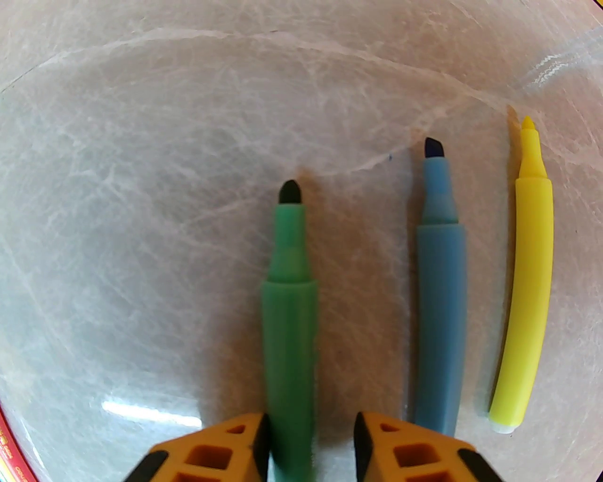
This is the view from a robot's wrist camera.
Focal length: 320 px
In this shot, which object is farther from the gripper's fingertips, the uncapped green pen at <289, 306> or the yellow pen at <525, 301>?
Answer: yellow pen
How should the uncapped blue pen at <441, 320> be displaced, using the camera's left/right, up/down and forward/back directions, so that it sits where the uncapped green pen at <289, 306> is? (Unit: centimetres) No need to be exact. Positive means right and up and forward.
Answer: (-4, 1, -1)
